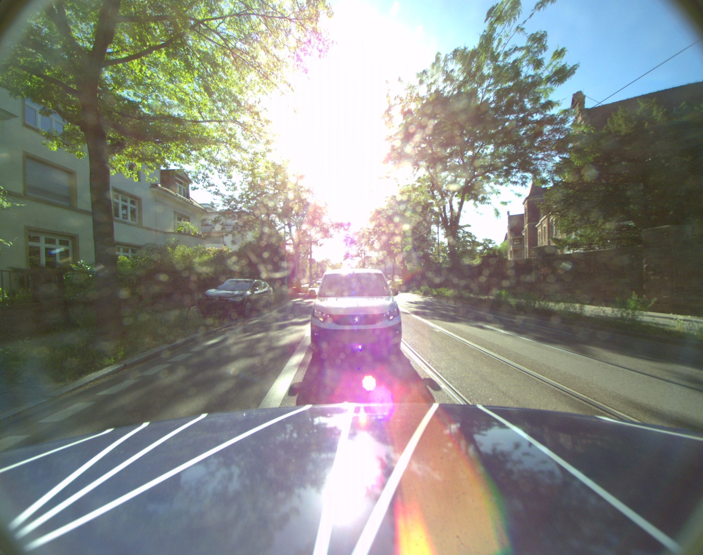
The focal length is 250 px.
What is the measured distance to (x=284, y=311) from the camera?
42.5 ft

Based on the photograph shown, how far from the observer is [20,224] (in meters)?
10.3

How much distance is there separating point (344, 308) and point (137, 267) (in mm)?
10703

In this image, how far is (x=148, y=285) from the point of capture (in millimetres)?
10487

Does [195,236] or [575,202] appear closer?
[575,202]

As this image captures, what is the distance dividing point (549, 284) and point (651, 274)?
4.12 metres

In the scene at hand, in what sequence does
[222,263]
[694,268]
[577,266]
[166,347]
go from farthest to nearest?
[222,263] → [577,266] → [694,268] → [166,347]

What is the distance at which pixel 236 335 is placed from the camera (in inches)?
308

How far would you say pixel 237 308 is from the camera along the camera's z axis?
31.7 ft

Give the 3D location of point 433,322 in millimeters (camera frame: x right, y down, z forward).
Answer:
(2912, 1539, 8908)

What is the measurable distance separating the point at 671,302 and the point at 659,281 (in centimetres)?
71

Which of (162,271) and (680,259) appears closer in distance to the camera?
(680,259)

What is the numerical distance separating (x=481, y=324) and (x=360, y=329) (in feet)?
20.2

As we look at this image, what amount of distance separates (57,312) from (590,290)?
18.7 meters

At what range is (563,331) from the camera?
732cm

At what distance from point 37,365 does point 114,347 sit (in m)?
1.01

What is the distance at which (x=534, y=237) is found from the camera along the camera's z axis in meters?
54.9

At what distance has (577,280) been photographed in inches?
428

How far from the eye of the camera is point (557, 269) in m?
11.9

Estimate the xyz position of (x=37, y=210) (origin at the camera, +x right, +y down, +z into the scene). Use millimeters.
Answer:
(-13861, -3077, 10850)

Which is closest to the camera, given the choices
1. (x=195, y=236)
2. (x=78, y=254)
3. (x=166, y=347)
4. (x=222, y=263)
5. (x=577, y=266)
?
(x=166, y=347)

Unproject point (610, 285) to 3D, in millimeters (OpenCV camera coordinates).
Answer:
(9943, 218, 9540)
